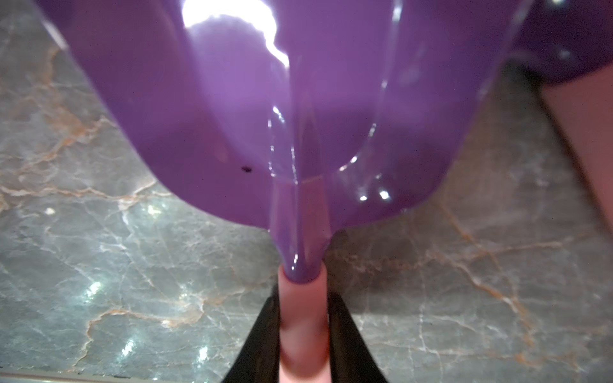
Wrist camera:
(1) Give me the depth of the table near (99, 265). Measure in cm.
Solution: 9.4cm
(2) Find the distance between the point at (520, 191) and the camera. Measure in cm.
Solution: 6.8cm
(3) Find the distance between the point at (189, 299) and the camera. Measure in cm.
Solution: 10.0cm
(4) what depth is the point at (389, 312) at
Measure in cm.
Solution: 9.6cm
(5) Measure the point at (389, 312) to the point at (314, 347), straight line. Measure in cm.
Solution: 3.9cm
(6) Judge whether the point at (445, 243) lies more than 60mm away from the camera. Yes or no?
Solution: Yes
